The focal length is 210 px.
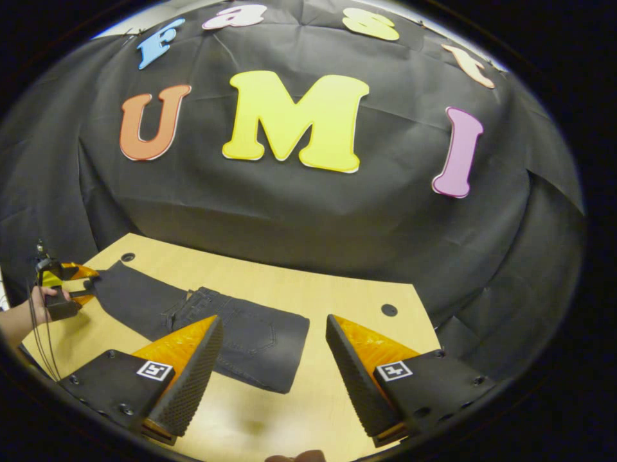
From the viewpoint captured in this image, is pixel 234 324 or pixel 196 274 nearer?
pixel 234 324

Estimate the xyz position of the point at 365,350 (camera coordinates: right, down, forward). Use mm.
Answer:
(34, 74, 93)

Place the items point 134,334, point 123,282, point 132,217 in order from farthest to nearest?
point 132,217 → point 123,282 → point 134,334

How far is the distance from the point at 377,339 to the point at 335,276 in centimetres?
50.8

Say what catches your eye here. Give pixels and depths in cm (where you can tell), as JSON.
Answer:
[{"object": "jeans", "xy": [222, 326]}, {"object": "counter", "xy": [312, 294], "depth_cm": 51.1}]

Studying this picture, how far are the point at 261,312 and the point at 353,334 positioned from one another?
0.322 meters

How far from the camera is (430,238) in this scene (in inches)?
22.21

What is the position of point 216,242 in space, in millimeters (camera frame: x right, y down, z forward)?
(-273, 40, 575)

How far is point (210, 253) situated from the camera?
1.936ft

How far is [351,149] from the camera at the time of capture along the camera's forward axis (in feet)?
1.507

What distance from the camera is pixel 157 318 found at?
0.294m

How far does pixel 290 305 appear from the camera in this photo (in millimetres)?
450

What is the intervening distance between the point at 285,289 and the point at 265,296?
6.2 cm

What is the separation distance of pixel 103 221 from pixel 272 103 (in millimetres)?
672

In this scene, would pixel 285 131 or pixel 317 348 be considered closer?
pixel 317 348

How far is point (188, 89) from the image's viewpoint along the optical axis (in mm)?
368

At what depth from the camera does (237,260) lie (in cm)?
57.6

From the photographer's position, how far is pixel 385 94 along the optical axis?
403 mm
